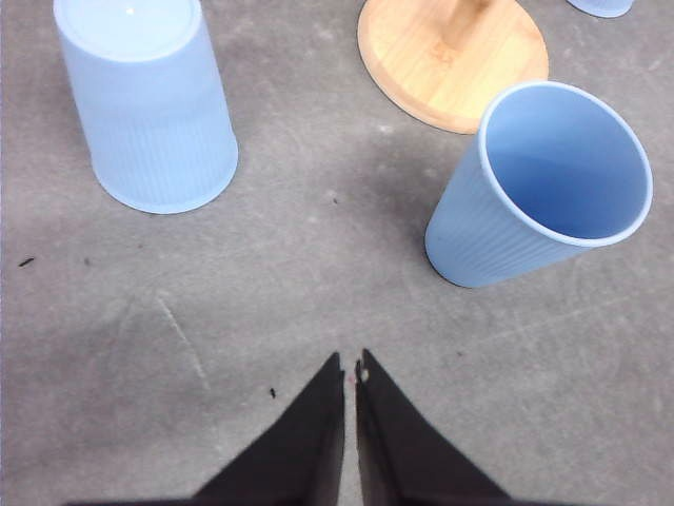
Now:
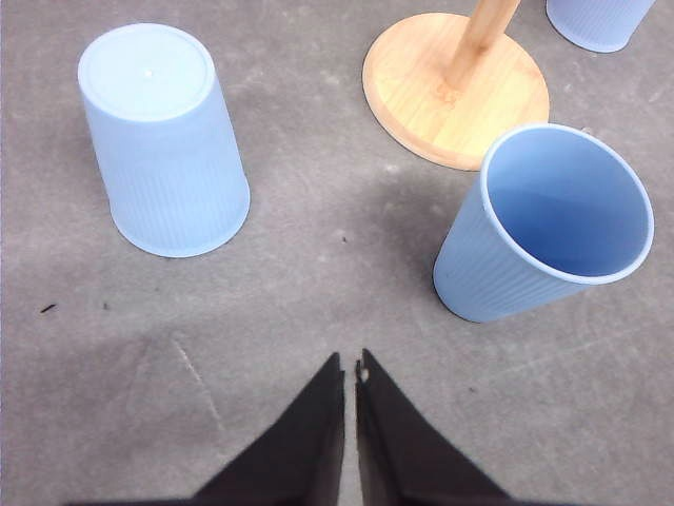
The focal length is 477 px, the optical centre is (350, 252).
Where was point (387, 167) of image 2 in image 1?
[380, 127]
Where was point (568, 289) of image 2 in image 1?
[562, 252]
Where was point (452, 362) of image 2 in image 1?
[441, 326]
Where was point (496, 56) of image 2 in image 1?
[496, 14]
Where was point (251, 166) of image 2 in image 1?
[239, 121]
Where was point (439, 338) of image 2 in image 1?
[429, 303]
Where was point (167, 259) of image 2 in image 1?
[151, 215]
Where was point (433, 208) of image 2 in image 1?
[426, 171]
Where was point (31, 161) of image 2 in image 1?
[7, 109]
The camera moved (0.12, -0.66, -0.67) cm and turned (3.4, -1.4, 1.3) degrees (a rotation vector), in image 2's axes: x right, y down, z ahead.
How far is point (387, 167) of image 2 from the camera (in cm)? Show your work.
In image 1: (380, 127)
Lens distortion: small
With the camera's turn undone = (380, 127) rotated by (-3.4, 1.4, -1.3) degrees = (389, 156)
Shift in y = 156 − 167 = -11 px
Pixels from centre = 156 − 252 = -96 px
Depth = (focal length × move down − pixels from centre × move ahead) / shift = (477 × (-0.66) − (-96) × (-0.67)) / (-11) = (-314.82 − 64.32) / (-11) = -379.14 / (-11) = 34.5 cm
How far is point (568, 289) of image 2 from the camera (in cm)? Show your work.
In image 1: (562, 252)
Lens distortion: small
With the camera's turn undone = (562, 252) rotated by (-3.4, 1.4, -1.3) degrees = (577, 275)
Shift in y = 275 − 289 = -14 px
Pixels from centre = 275 − 252 = 23 px
Depth = (focal length × move down − pixels from centre × move ahead) / shift = (477 × (-0.66) − 23 × (-0.67)) / (-14) = (-314.82 − (-15.41)) / (-14) = -299.41 / (-14) = 21.4 cm
